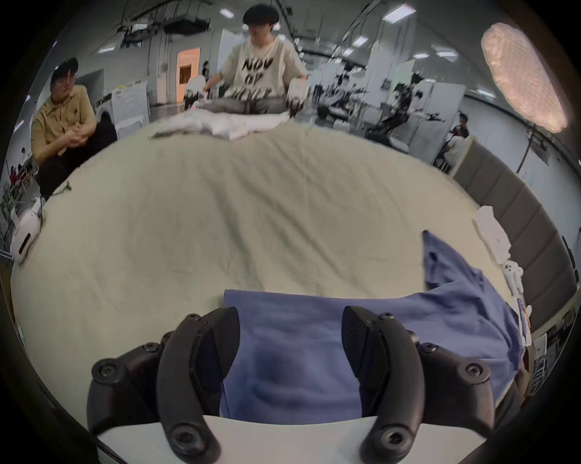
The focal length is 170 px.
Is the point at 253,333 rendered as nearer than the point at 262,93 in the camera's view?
Yes

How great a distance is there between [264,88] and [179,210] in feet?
3.687

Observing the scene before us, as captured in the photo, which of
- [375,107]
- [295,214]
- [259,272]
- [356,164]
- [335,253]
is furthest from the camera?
[375,107]

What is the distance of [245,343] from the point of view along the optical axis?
121 mm

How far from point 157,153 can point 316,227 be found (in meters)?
0.447

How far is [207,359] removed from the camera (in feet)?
0.200

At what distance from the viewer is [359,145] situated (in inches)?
23.71

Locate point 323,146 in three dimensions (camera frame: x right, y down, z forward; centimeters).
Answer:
(10.2, -26.7, 48.6)

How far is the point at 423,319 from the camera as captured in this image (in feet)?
0.503

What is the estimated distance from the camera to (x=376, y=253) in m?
0.222

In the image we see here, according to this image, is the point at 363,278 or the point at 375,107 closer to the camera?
the point at 363,278

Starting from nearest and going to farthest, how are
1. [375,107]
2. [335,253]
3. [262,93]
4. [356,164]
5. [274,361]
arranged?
1. [274,361]
2. [335,253]
3. [356,164]
4. [262,93]
5. [375,107]

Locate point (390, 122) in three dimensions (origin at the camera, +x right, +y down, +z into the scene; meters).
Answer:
(1.457, -1.614, 1.908)

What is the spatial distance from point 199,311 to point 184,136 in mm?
540

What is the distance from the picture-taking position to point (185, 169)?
0.287 meters

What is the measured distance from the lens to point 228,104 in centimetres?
83.6

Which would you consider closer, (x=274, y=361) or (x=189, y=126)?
(x=274, y=361)

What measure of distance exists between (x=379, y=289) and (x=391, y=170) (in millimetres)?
466

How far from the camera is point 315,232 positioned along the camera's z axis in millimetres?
229

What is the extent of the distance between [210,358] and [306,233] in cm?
18.2

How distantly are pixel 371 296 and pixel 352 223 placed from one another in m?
0.119

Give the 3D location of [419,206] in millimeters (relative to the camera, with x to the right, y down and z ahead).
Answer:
(329, -66, 358)

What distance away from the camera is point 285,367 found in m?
0.112
